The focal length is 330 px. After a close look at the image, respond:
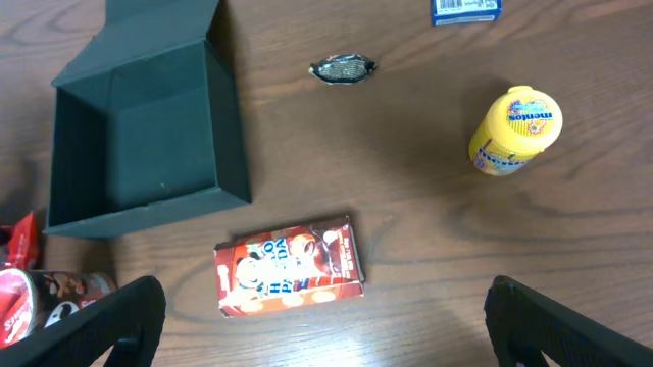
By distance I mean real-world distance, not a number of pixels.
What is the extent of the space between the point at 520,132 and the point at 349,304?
22.8 centimetres

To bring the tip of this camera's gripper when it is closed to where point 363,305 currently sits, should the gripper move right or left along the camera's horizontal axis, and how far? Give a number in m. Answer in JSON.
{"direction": "right", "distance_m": 0.042}

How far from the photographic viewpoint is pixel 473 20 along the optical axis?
402 mm

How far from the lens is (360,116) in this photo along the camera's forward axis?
0.398 meters

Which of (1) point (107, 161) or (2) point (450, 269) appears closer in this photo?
(2) point (450, 269)

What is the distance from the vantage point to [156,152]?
42.9cm

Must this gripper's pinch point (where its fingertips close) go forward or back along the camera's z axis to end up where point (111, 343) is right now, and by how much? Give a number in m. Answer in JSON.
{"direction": "back", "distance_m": 0.024}

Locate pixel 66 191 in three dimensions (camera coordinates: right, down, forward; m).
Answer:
(-0.286, 0.010, 0.365)

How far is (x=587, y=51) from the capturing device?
0.372 metres

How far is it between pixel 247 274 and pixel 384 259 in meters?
0.141

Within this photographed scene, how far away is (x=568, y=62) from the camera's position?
372 mm

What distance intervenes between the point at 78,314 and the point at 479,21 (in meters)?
0.472

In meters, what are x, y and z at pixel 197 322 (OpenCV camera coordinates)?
(-0.139, 0.156, 0.364)

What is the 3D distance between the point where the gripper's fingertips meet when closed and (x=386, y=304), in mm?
266

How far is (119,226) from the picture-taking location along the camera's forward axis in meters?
0.366

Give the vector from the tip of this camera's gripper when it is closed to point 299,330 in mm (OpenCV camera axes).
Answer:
(-25, 121, 249)

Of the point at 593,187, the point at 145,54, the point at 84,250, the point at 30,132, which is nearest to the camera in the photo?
the point at 593,187

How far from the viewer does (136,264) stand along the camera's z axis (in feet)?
1.298

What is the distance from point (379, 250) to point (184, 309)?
0.228m

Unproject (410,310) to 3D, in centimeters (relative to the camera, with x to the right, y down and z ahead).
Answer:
(8.7, 12.9, 33.1)

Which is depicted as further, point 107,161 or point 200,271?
point 107,161

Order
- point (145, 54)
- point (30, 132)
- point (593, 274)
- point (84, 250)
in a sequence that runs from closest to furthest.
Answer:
point (593, 274)
point (145, 54)
point (84, 250)
point (30, 132)

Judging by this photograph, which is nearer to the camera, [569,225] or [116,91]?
[569,225]

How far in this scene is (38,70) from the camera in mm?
515

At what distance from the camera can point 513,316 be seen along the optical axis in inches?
3.31

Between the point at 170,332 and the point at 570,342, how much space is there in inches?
15.58

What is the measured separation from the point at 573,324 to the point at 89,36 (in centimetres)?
66.8
